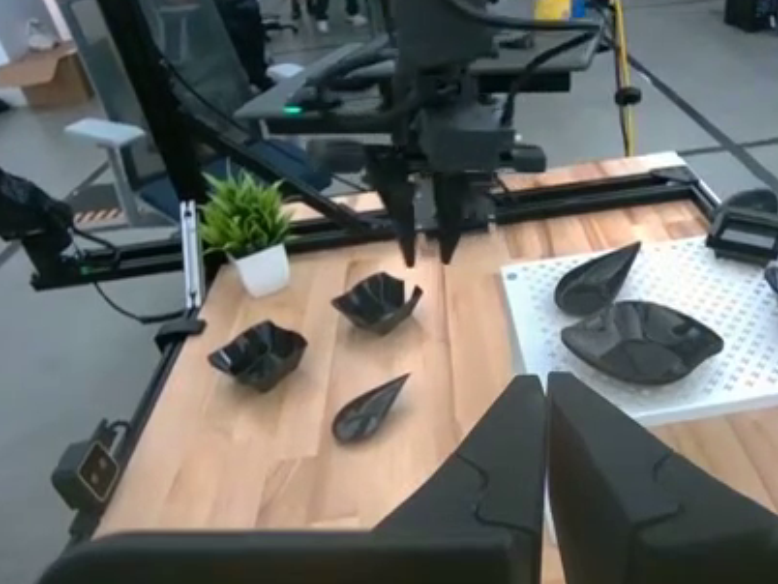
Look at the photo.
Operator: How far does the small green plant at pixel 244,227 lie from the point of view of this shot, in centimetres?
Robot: 78.7cm.
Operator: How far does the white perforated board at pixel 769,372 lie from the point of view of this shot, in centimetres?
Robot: 44.6cm.
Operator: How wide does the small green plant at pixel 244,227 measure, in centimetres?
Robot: 10.4cm.
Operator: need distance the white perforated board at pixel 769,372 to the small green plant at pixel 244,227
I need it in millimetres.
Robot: 624mm.
